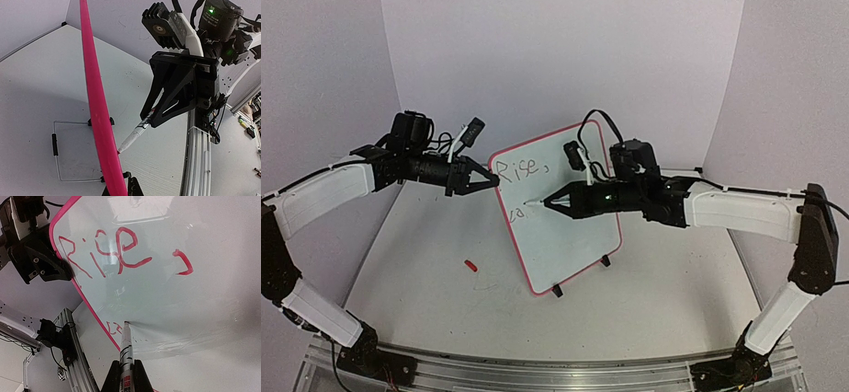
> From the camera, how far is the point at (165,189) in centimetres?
38.9 centimeters
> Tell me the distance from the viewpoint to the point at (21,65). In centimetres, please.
46.5 centimeters
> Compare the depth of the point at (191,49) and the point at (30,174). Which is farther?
The point at (30,174)
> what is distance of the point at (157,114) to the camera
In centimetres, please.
18.0 centimeters
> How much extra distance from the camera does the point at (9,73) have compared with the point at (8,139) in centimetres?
11.5 centimeters
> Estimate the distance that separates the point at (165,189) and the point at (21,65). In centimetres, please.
59.4 centimeters
